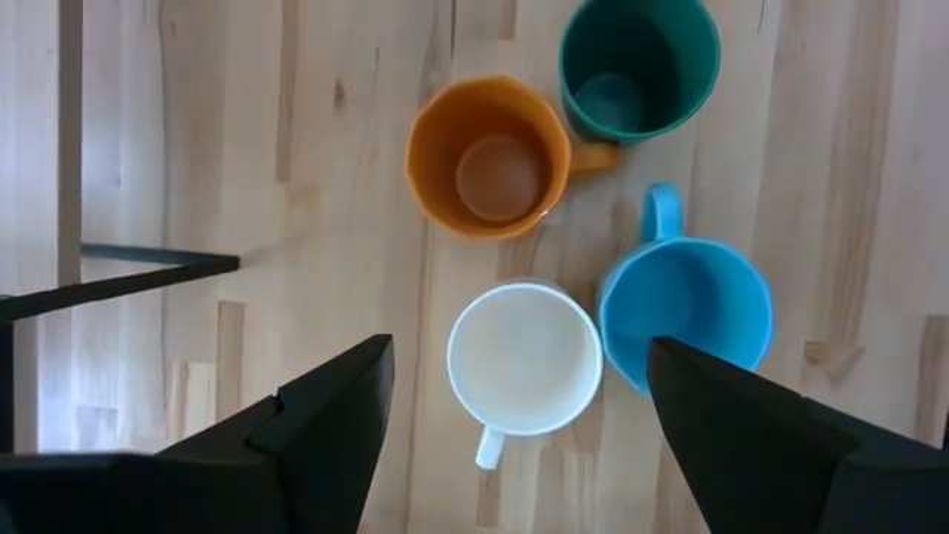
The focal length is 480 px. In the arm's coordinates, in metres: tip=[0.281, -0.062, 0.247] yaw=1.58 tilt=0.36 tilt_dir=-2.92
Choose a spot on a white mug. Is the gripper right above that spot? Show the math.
White mug: pixel (525, 350)
Going straight down, the gripper lands at: (520, 304)
Error right in the picture ~ 0.004 m
Error up in the picture ~ -0.029 m
Picture right, in the arm's axes = (cos(yaw), sin(yaw)) = (cos(1.58), sin(1.58)) = (-0.009, 1.000)
Picture up, in the arm's axes = (-sin(yaw), cos(yaw)) = (-1.000, -0.009)
Move = error right * picture right + error up * picture up = 0.004 * (-0.009, 1.000) + (-0.029) * (-1.000, -0.009) = (0.029, 0.004) m
Goal = tip + move = (0.281, -0.062) + (0.029, 0.004) = (0.310, -0.058) m
Length of the move = sqrt(0.029**2 + 0.004**2) = 0.029 m
Lined up (within 0.02 m)? 0.029 >= 0.02, so no
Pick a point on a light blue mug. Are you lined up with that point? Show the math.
Light blue mug: pixel (684, 289)
Going straight down, the gripper lands at: (520, 304)
Error right in the picture ~ 0.115 m
Error up in the picture ~ 0.006 m
Picture right, in the arm's axes = (cos(yaw), sin(yaw)) = (cos(1.58), sin(1.58)) = (-0.009, 1.000)
Picture up, in the arm's axes = (-sin(yaw), cos(yaw)) = (-1.000, -0.009)
Move = error right * picture right + error up * picture up = 0.115 * (-0.009, 1.000) + 0.006 * (-1.000, -0.009) = (-0.007, 0.115) m
Goal = tip + move = (0.281, -0.062) + (-0.007, 0.115) = (0.274, 0.053) m
Length of the move = sqrt((-0.007)**2 + 0.115**2) = 0.115 m
Lined up (within 0.02 m)? 0.115 >= 0.02, so no
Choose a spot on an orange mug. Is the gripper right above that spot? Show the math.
Orange mug: pixel (493, 157)
Going straight down, the gripper lands at: (520, 304)
Error right in the picture ~ -0.019 m
Error up in the picture ~ 0.100 m
Picture right, in the arm's axes = (cos(yaw), sin(yaw)) = (cos(1.58), sin(1.58)) = (-0.009, 1.000)
Picture up, in the arm's axes = (-sin(yaw), cos(yaw)) = (-1.000, -0.009)
Move = error right * picture right + error up * picture up = -0.019 * (-0.009, 1.000) + 0.100 * (-1.000, -0.009) = (-0.100, -0.020) m
Goal = tip + move = (0.281, -0.062) + (-0.100, -0.020) = (0.181, -0.082) m
Length of the move = sqrt((-0.100)**2 + (-0.020)**2) = 0.102 m
Lined up (within 0.02 m)? 0.102 >= 0.02, so no
